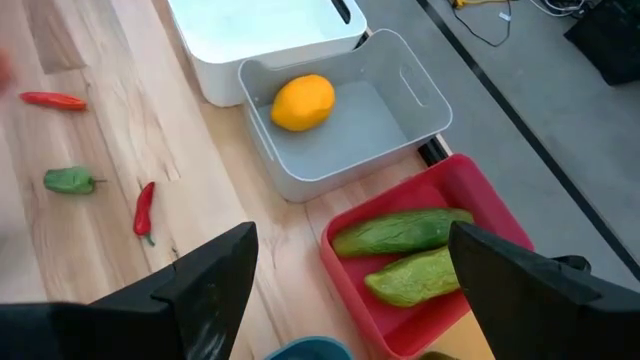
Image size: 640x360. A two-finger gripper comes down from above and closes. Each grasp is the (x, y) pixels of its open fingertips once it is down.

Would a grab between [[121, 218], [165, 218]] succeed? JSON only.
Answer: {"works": true}

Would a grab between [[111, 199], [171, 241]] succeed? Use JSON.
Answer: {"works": true}

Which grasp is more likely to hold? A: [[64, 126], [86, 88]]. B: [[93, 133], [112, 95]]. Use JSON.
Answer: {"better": "A", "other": "misses"}

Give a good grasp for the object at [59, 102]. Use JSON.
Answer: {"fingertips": [[49, 116], [61, 90]]}

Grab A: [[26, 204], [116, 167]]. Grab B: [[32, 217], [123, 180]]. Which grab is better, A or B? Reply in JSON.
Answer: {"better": "A", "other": "slips"}

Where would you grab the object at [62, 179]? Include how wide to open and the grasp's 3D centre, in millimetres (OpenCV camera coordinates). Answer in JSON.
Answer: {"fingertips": [[68, 207], [77, 163]], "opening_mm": 44, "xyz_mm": [-233, 3, 300]}

